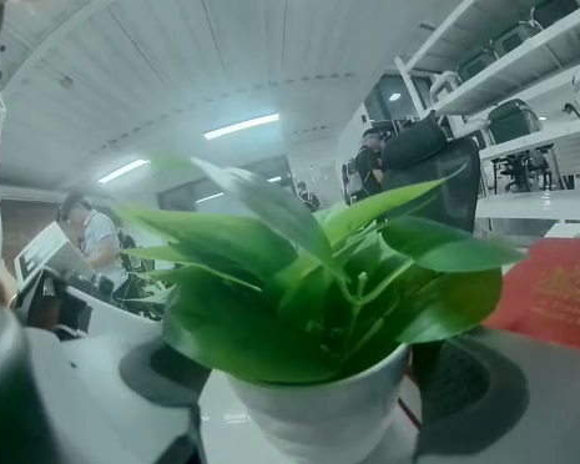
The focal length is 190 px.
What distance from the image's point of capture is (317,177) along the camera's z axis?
488.9 centimetres

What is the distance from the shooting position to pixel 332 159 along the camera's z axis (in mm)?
4947

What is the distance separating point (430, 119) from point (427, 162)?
6.54 inches

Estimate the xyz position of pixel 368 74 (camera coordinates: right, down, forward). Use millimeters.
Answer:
(1385, -2880, 2677)

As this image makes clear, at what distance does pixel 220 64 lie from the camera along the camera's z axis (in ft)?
6.231

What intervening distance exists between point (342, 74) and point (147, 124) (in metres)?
3.379

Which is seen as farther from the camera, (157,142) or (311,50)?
(157,142)

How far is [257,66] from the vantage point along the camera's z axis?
83.79 inches

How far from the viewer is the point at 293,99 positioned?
10.323 feet

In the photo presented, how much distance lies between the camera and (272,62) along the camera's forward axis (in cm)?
212.5

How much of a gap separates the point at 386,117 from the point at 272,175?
438.0 centimetres

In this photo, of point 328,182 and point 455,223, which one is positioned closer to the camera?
point 455,223

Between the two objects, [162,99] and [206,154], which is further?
[206,154]

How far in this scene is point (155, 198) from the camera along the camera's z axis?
4.696m

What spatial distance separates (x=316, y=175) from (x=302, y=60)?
2936 millimetres

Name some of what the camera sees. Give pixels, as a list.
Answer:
- potted plant (327, 408)

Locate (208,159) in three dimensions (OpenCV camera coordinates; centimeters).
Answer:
(-215.5, -190.7, 467.7)

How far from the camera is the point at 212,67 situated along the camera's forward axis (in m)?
1.925
